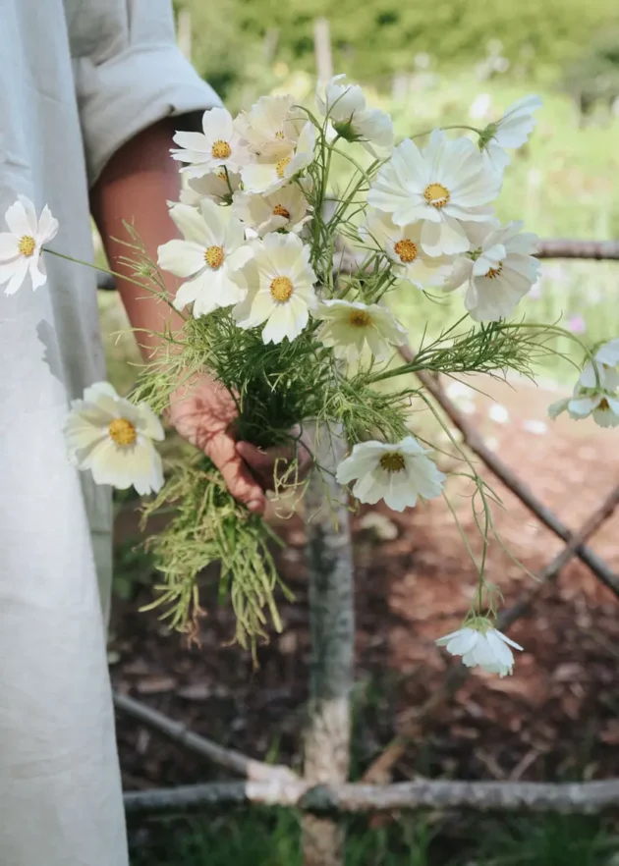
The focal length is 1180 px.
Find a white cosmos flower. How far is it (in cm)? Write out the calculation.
Position in the image: (436, 190)
Edge pixels: (376, 177), (488, 202)
Apparent size = √((488 − 376)² + (202 − 177)²) = 115 px
True size ≈ 7.3 cm
Depth = focal length × true size ÷ apparent size = 1180 × 7.3 ÷ 115 = 74.9 cm
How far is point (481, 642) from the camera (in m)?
0.81
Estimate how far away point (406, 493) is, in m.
0.78
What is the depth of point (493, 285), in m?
0.78
